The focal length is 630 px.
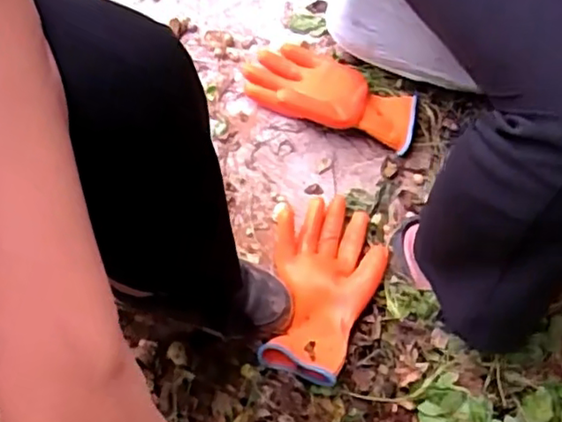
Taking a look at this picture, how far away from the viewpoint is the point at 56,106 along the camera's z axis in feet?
0.958

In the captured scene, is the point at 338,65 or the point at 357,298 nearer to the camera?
the point at 357,298

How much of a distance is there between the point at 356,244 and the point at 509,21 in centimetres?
36.3

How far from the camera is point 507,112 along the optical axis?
20.53 inches

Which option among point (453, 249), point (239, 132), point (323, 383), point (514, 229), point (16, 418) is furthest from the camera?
point (239, 132)

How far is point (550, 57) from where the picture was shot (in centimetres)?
49.0

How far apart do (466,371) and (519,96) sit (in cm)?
34.0

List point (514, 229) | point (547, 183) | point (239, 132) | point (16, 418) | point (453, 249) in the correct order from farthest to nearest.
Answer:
1. point (239, 132)
2. point (453, 249)
3. point (514, 229)
4. point (547, 183)
5. point (16, 418)

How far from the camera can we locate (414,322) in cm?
73.4

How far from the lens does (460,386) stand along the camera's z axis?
0.703 metres

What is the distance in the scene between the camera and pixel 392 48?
2.678ft

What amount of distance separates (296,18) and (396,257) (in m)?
0.418

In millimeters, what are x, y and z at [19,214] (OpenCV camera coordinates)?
(-111, 2, 272)

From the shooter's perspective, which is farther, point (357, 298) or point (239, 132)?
point (239, 132)

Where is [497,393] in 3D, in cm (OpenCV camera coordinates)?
(24.4, 20.5, 71.3)

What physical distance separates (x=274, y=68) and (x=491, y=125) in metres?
0.449

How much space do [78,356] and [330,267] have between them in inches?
21.97

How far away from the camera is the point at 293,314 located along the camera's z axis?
770 mm

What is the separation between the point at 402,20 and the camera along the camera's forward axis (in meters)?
0.755

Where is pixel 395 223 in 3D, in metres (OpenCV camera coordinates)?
(0.149, 0.016, 0.827)

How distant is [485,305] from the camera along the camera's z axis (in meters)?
0.612

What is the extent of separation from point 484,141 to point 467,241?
10.6cm

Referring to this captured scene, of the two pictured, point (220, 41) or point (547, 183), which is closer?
point (547, 183)
